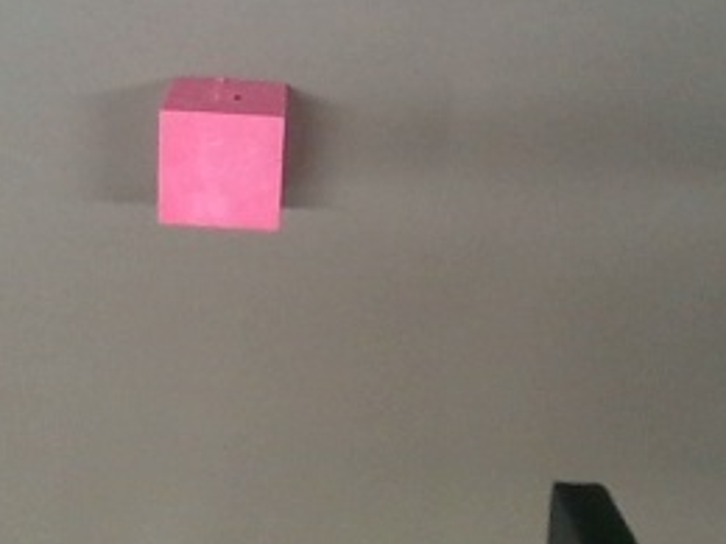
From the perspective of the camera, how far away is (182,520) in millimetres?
673

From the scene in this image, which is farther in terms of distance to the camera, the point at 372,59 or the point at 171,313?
the point at 171,313

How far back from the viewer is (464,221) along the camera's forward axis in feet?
1.967

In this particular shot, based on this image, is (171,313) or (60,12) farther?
(171,313)

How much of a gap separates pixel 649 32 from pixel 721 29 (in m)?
0.038

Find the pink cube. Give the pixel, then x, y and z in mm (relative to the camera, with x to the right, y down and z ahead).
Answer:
(224, 154), at (-67, -57, 516)

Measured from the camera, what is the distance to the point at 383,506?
0.675 meters

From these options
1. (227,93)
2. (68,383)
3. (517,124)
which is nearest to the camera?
(227,93)

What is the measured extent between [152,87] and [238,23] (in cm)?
5.8

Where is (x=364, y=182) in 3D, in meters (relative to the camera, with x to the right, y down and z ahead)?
(0.000, -0.049, 0.587)

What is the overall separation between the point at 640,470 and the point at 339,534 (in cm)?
18.5

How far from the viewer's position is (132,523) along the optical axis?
0.672m

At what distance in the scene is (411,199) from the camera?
1.943 feet

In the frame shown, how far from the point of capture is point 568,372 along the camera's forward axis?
0.643 metres

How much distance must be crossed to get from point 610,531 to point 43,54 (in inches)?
18.66

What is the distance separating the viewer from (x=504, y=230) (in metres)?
0.603

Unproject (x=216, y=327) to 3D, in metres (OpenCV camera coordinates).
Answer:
(-0.084, 0.031, 0.619)

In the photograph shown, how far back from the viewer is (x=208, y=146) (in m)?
0.514
